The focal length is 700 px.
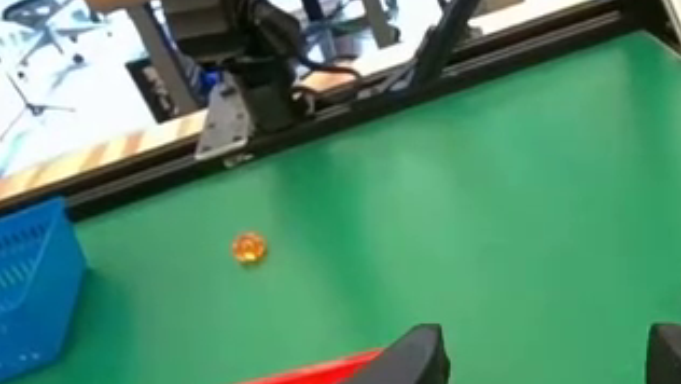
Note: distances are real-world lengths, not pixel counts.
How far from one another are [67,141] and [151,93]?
3.059 feet

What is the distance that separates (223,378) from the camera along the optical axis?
16.75 inches

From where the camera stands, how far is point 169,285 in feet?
1.77

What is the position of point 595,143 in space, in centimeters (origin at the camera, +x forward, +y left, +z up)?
(50.0, -19.0, 3.7)

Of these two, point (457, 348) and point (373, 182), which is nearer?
point (457, 348)

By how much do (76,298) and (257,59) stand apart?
0.809 ft

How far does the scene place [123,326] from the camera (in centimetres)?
51.4

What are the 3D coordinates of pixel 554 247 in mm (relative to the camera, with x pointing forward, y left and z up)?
(416, -132, -34)

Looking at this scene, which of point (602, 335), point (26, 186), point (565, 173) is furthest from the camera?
point (26, 186)

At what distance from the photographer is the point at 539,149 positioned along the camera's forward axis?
0.52 m

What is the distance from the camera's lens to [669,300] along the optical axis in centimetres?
34.2

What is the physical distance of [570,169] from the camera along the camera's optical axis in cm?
48.3

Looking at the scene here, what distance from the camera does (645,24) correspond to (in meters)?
0.62

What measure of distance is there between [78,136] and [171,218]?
2.77 metres

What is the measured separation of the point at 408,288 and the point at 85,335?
0.24 m

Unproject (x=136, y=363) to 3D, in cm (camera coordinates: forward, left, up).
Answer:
(47.1, 12.6, -11.0)

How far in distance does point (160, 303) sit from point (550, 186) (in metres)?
0.29

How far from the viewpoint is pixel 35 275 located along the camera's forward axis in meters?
0.51

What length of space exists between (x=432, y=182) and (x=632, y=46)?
0.820ft

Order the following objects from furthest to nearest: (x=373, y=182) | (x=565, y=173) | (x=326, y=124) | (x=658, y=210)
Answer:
1. (x=326, y=124)
2. (x=373, y=182)
3. (x=565, y=173)
4. (x=658, y=210)

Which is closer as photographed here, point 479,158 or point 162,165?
point 479,158

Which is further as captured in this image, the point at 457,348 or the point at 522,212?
the point at 522,212

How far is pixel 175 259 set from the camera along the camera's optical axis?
572mm
